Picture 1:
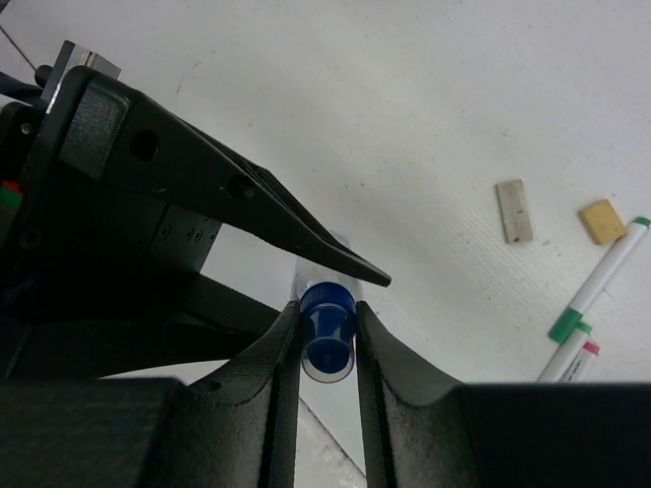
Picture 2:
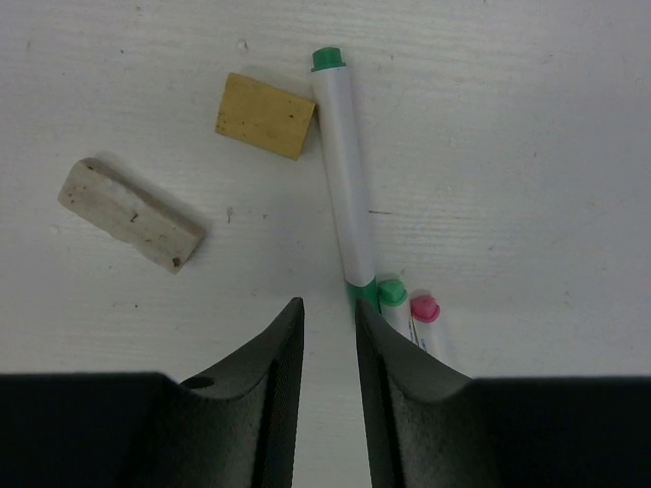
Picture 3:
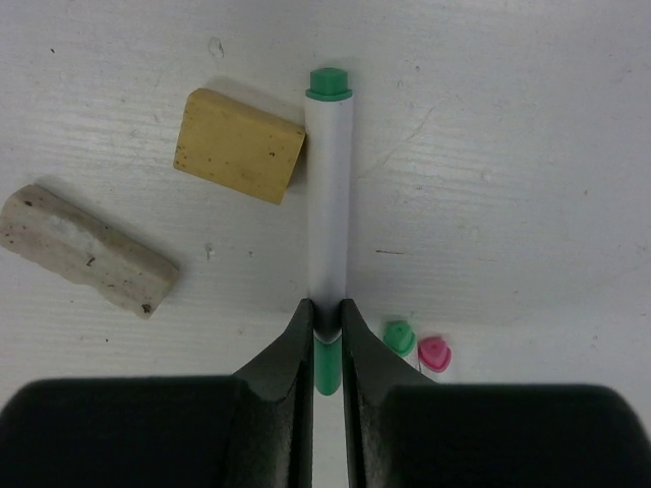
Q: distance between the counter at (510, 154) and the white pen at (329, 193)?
5.7 cm
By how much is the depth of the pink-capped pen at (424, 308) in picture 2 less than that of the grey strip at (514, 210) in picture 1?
16.4 cm
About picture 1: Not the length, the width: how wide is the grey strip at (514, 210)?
2.0 cm
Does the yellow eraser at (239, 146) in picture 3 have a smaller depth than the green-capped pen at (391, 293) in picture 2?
yes
